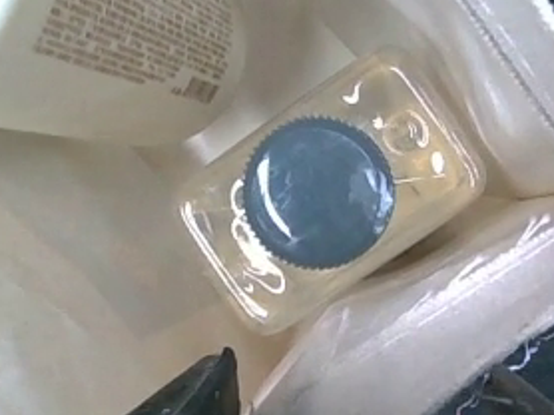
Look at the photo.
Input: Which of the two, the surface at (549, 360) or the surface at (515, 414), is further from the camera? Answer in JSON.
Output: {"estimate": "surface at (549, 360)"}
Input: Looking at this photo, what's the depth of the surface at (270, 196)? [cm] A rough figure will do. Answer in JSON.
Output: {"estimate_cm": 18}
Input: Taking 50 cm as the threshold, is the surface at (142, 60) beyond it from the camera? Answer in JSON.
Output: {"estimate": false}
